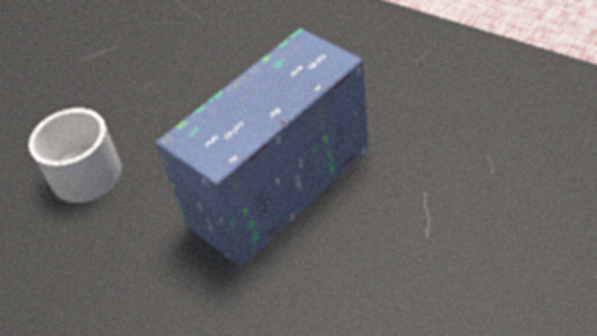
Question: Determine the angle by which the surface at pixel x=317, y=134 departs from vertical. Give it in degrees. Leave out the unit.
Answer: 0

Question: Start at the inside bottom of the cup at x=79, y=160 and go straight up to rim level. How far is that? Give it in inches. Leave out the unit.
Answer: 1.3

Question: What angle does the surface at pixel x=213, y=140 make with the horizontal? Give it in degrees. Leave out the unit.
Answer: 0

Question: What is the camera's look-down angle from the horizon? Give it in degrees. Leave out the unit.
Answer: 48

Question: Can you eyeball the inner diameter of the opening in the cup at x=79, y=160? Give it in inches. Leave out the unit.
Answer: 1.6

